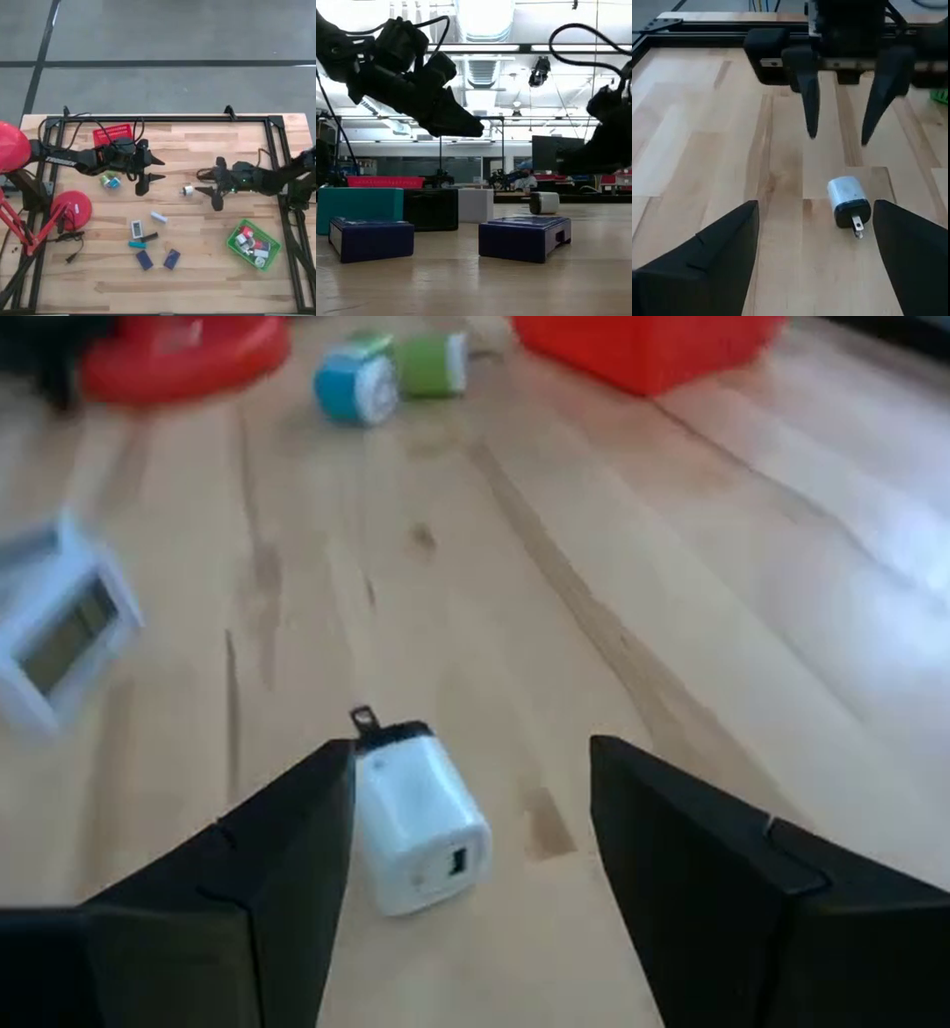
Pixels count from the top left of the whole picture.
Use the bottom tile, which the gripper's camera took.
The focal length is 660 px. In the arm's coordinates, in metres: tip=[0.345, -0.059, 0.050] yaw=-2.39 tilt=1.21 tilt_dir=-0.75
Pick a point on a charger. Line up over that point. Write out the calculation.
Charger: pixel (418, 816)
Going straight down, the gripper lands at: (518, 942)
Gap right in the picture ≈ -0.018 m
Gap up in the picture ≈ 0.016 m
Picture right, in the arm's axes = (cos(yaw), sin(yaw)) = (cos(-2.39), sin(-2.39)) = (-0.731, -0.683)
Picture up, in the arm's axes = (-sin(yaw), cos(yaw)) = (0.683, -0.731)
Move = gap right × picture right + gap up × picture up = -0.018 × (-0.731, -0.683) + 0.016 × (0.683, -0.731) = (0.024, 0.001) m
New position = tip + move = (0.345, -0.059) + (0.024, 0.001) = (0.369, -0.058) m
Length of the move = √(0.024² + 0.001²) = 0.024 m
Lined up to begin with (within 0.02 m)? 0.024 ≥ 0.02, so no
